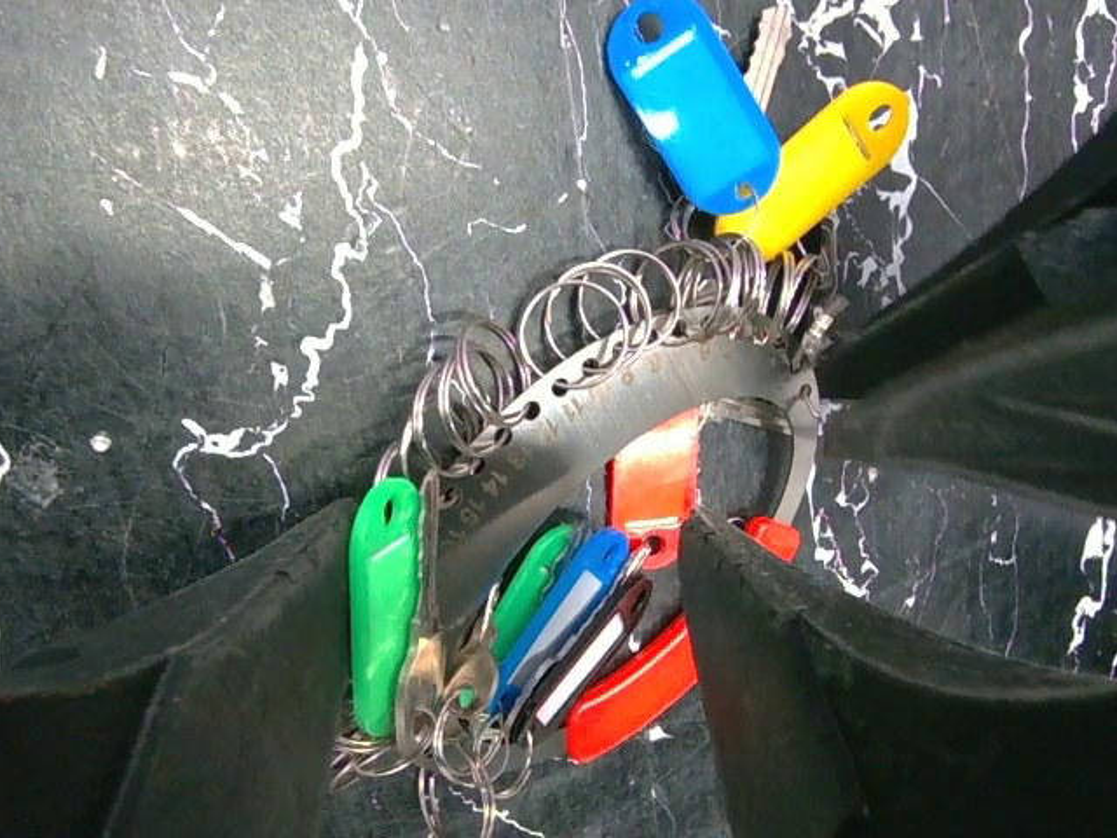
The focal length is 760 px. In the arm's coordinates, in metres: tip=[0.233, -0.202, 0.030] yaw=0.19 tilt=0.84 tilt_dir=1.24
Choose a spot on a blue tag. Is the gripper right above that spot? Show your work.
Blue tag: pixel (671, 61)
Going straight down, the gripper lands at: (498, 505)
Gap right in the picture ≈ 0.038 m
Gap up in the picture ≈ 0.090 m
Picture right, in the arm's axes = (cos(yaw), sin(yaw)) = (cos(0.19), sin(0.19)) = (0.982, 0.189)
Picture up, in the arm's axes = (-sin(yaw), cos(yaw)) = (-0.189, 0.982)
Move = gap right × picture right + gap up × picture up = 0.038 × (0.982, 0.189) + 0.090 × (-0.189, 0.982) = (0.020, 0.096) m
New position = tip + move = (0.233, -0.202) + (0.020, 0.096) = (0.253, -0.106) m
Length of the move = √(0.020² + 0.096²) = 0.098 m
Lined up (within 0.02 m)? 0.098 ≥ 0.02, so no
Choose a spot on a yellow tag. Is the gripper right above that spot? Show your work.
Yellow tag: pixel (840, 149)
Going straight down, the gripper lands at: (498, 505)
Gap right in the picture ≈ 0.073 m
Gap up in the picture ≈ 0.074 m
Picture right, in the arm's axes = (cos(yaw), sin(yaw)) = (cos(0.19), sin(0.19)) = (0.982, 0.189)
Picture up, in the arm's axes = (-sin(yaw), cos(yaw)) = (-0.189, 0.982)
Move = gap right × picture right + gap up × picture up = 0.073 × (0.982, 0.189) + 0.074 × (-0.189, 0.982) = (0.058, 0.086) m
New position = tip + move = (0.233, -0.202) + (0.058, 0.086) = (0.291, -0.116) m
Length of the move = √(0.058² + 0.086²) = 0.104 m
Lined up (within 0.02 m)? 0.104 ≥ 0.02, so no
